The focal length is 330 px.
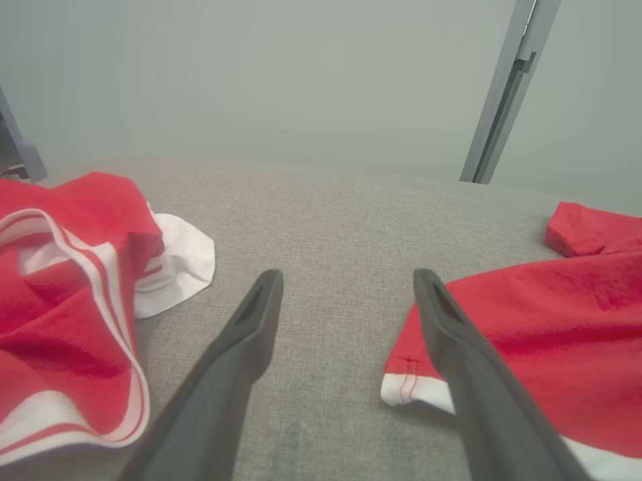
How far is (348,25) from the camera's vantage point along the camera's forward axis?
55.9 centimetres

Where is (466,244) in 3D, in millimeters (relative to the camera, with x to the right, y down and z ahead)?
(122, 3, 266)

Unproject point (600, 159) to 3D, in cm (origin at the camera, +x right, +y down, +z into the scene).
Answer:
(58.7, -17.2, 63.0)

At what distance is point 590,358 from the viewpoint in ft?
0.529

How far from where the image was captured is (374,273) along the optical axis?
0.231m

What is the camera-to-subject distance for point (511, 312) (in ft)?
0.570

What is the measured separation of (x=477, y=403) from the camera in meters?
0.060

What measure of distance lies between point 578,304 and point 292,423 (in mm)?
177

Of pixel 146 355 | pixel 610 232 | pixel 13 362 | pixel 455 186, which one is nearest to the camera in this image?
pixel 13 362

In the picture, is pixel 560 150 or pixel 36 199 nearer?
pixel 36 199

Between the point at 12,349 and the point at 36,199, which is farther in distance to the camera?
the point at 36,199

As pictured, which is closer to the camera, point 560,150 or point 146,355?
point 146,355

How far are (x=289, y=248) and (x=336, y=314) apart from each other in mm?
73

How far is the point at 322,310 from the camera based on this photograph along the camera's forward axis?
202 millimetres

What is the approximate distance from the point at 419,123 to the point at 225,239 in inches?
20.23

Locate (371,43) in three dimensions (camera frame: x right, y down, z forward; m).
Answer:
(0.088, -0.339, 0.570)

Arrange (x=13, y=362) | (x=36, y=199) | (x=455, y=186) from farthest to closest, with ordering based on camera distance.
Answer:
(x=455, y=186), (x=36, y=199), (x=13, y=362)

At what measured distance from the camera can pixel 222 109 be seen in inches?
26.12

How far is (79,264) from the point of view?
0.159 meters

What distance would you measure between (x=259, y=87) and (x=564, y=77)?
0.562 meters

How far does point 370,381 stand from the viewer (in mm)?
166

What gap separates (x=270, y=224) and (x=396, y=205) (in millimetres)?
126

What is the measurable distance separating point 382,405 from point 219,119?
0.648 metres
